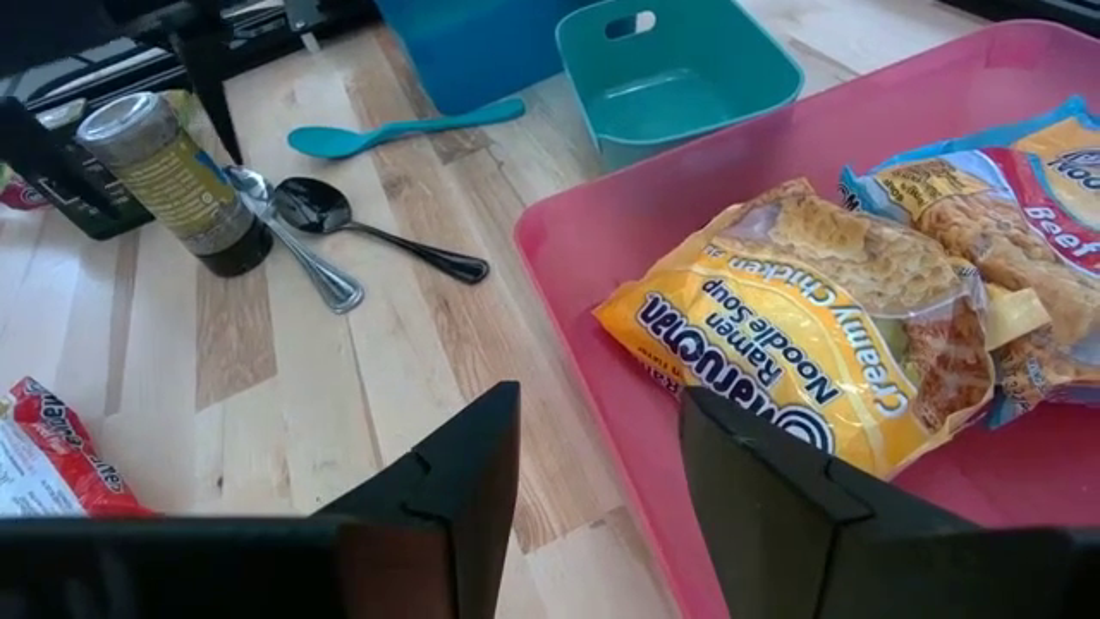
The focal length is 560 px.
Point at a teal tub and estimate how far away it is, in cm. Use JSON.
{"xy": [678, 86], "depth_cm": 37.8}
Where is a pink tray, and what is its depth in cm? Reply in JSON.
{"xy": [585, 327], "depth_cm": 27.1}
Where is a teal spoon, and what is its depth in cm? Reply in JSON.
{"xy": [404, 126], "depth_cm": 41.2}
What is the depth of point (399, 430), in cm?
26.2
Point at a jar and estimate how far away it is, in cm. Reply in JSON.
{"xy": [181, 181], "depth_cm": 31.0}
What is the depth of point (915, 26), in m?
0.373
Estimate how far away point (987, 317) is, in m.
0.175
